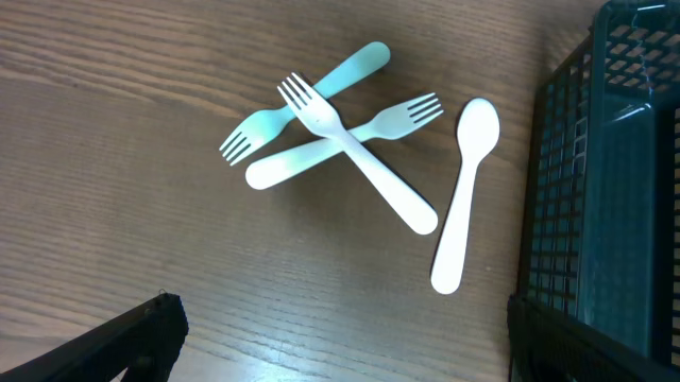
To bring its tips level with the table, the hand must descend 16.7 cm.
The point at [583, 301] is 8.4 cm above the table.
